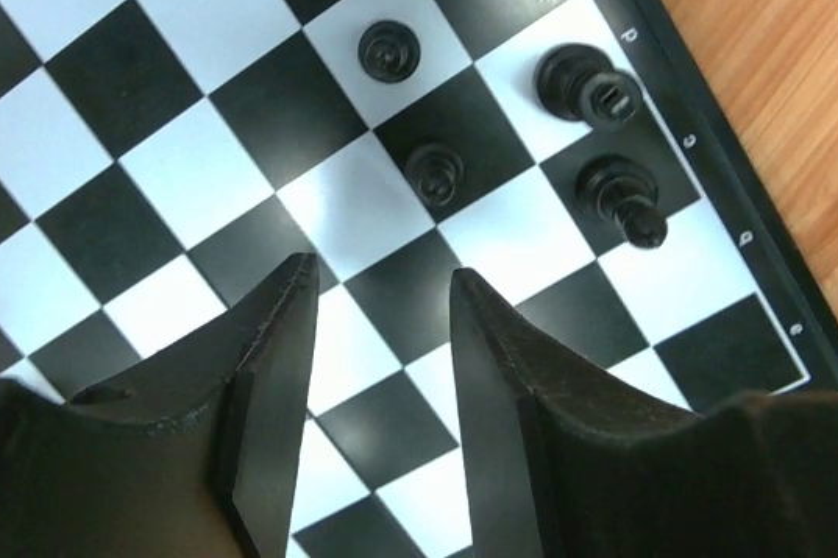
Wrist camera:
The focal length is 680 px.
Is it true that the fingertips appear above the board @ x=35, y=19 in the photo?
No.
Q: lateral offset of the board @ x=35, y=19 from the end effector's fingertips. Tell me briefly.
It comes to 0.093m left.
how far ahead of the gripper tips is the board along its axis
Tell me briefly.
Around 0.064m forward.
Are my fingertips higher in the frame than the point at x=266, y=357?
Yes.
